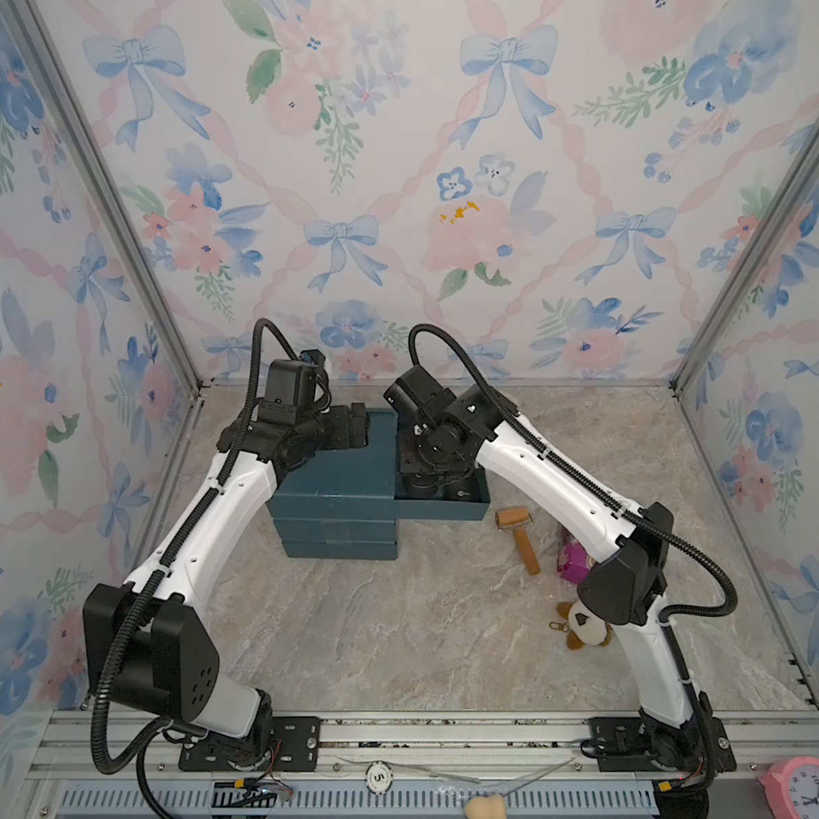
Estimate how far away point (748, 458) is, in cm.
103.6
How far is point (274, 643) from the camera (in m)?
0.855
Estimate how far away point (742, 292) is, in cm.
103.5
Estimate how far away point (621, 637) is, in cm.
61.0
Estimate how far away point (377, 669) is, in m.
0.831
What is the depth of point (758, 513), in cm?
100.7
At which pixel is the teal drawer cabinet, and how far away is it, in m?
(339, 503), 0.774 m
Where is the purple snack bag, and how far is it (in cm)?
(575, 564), 88.2 cm
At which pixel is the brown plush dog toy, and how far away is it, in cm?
(583, 628), 84.4 cm
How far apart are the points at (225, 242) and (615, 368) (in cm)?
93.0
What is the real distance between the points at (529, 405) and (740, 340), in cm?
44.8
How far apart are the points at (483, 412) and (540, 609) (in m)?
0.479
